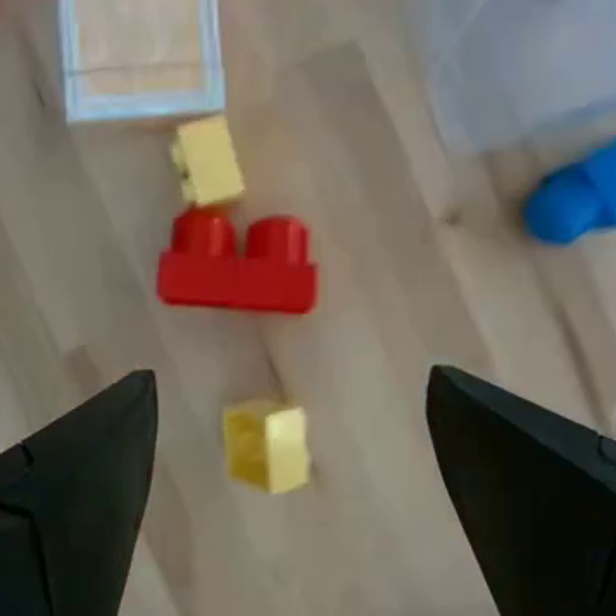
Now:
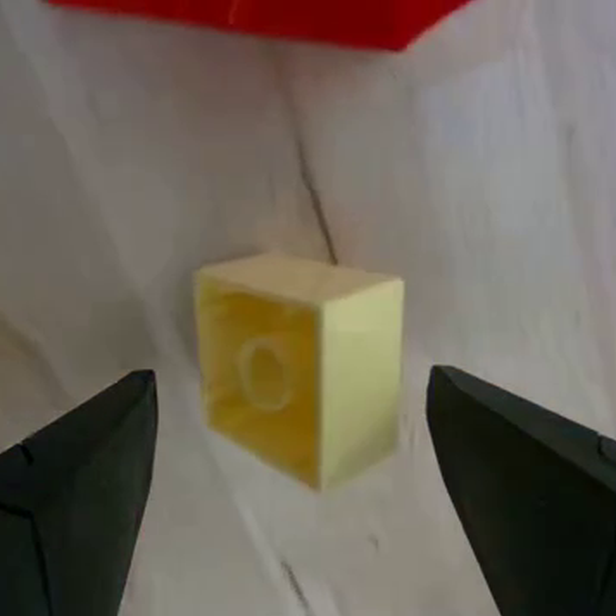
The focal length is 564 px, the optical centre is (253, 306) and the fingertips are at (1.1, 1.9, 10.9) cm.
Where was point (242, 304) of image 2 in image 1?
[243, 422]
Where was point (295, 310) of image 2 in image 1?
[257, 419]
